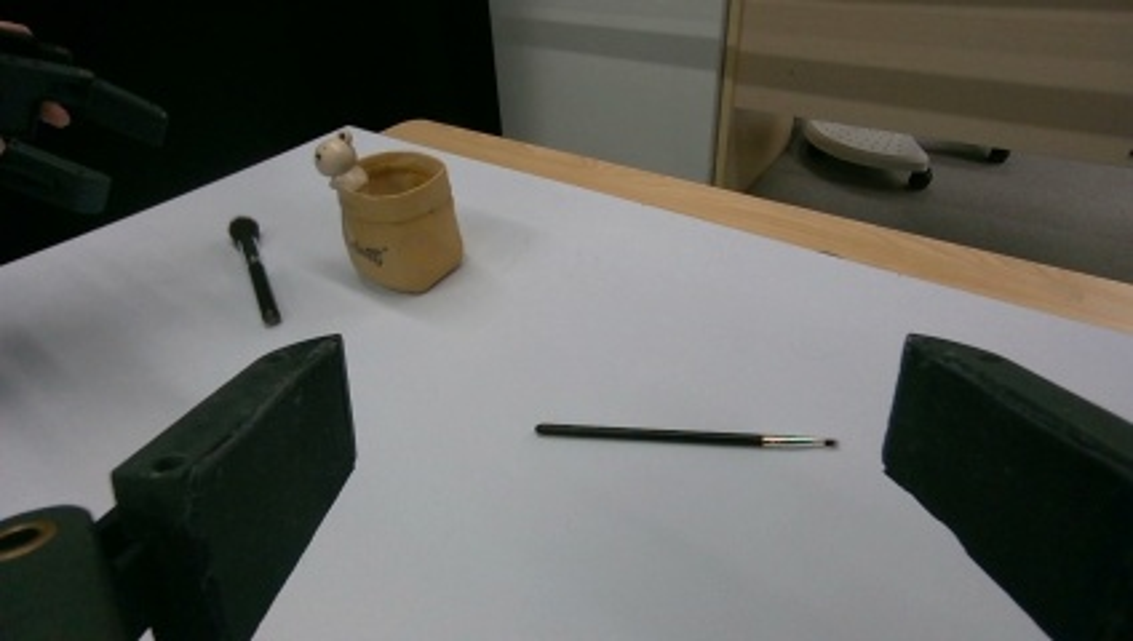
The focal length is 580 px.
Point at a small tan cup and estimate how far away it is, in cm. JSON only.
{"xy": [399, 212], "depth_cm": 37.0}
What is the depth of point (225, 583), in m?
0.061
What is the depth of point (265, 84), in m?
1.244
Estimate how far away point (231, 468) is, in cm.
6.1
